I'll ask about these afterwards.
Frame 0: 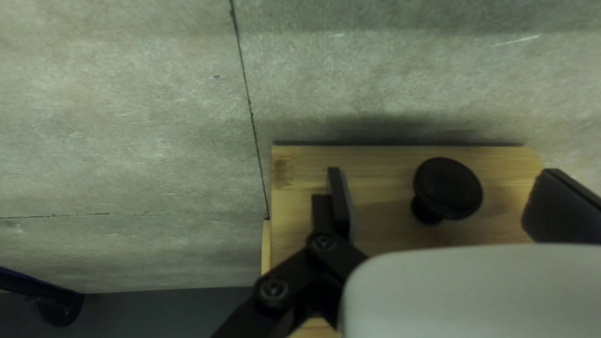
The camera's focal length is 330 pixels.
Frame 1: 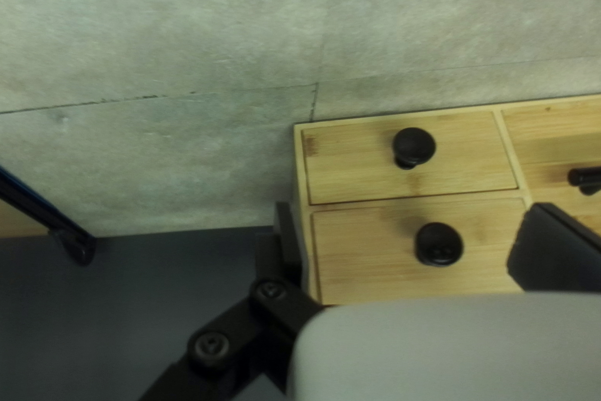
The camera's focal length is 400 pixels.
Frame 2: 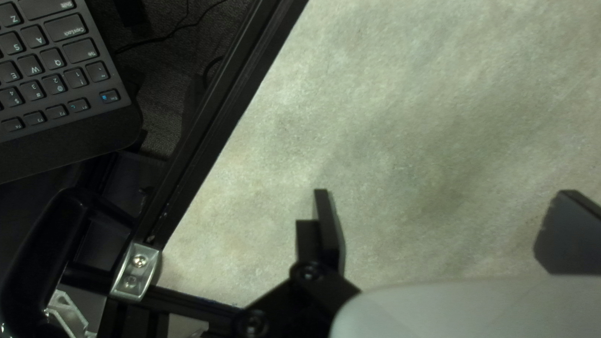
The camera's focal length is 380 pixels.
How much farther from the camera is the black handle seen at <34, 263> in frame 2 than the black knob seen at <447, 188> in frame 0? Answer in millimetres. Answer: 114
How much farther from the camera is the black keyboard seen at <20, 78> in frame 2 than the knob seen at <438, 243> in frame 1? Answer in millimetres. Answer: 59
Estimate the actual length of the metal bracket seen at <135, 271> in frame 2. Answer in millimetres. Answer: 34
